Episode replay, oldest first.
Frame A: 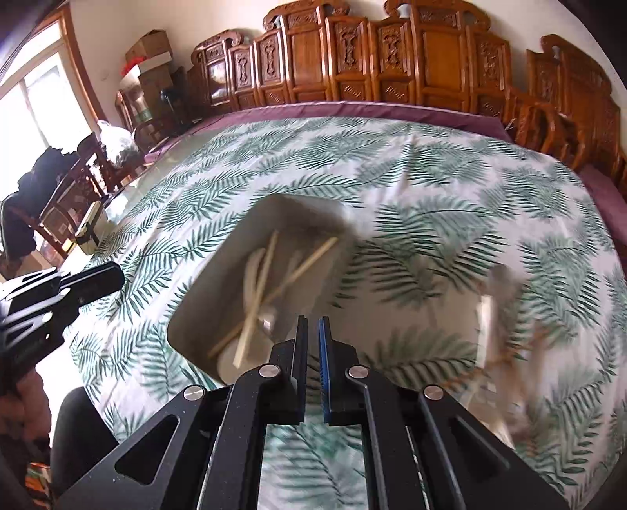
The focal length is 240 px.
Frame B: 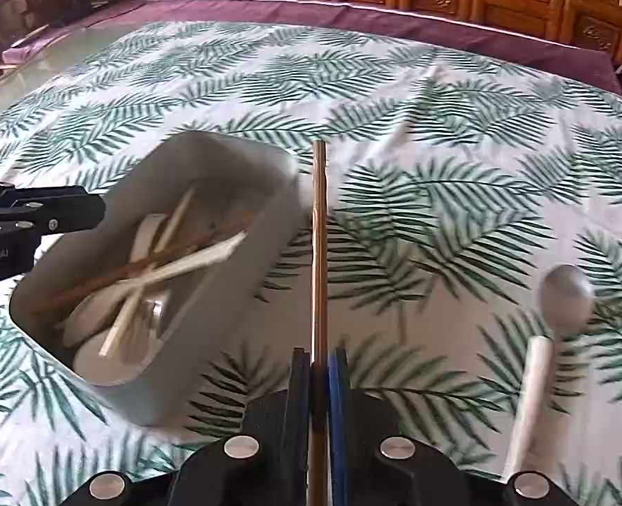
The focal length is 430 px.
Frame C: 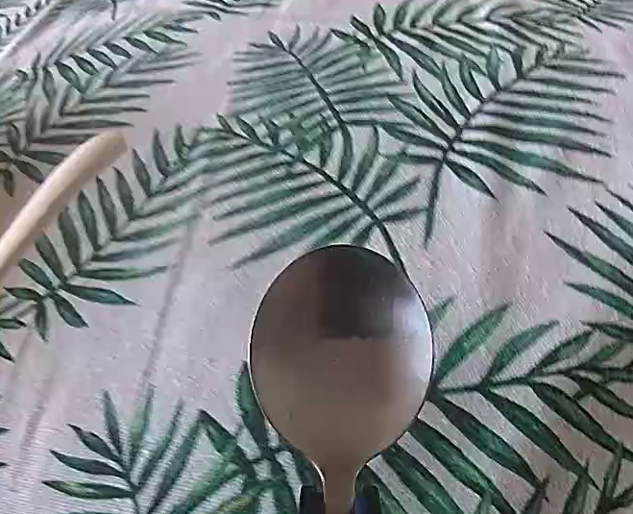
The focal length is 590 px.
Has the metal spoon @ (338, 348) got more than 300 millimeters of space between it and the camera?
no
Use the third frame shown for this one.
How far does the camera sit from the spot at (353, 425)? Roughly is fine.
approx. 130 millimeters
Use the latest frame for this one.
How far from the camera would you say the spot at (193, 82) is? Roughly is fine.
approx. 280 millimeters
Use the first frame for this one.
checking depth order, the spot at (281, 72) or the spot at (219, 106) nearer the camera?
the spot at (281, 72)
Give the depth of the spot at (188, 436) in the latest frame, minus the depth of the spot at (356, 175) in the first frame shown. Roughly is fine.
-212 millimeters
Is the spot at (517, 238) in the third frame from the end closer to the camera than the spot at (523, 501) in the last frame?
no
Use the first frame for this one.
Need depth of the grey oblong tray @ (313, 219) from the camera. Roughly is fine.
approx. 289 millimeters
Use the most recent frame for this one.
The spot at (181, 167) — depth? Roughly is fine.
approx. 236 millimeters
